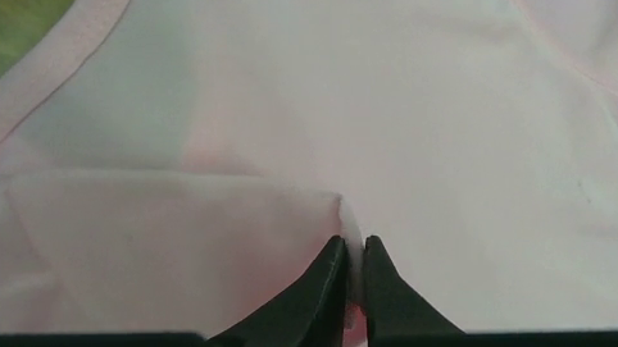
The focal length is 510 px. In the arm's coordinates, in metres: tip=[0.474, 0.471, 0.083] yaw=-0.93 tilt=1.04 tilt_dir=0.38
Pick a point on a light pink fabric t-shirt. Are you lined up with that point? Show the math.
Light pink fabric t-shirt: pixel (412, 56)
Going straight down, the gripper lands at: (307, 245)
Gap right in the image: about 0.048 m
Gap up in the image: about 0.083 m
Image right, in the arm's axes = (cos(yaw), sin(yaw)) = (cos(-0.93), sin(-0.93)) = (0.598, -0.802)
Image up, in the arm's axes = (-sin(yaw), cos(yaw)) = (0.802, 0.598)
Move = gap right * image right + gap up * image up = 0.048 * (0.598, -0.802) + 0.083 * (0.802, 0.598) = (0.095, 0.011) m
New position = tip + move = (0.474, 0.471) + (0.095, 0.011) = (0.569, 0.482) m
Length of the move = sqrt(0.095^2 + 0.011^2) = 0.096 m
Lined up (within 0.02 m)? 0.096 >= 0.02, so no
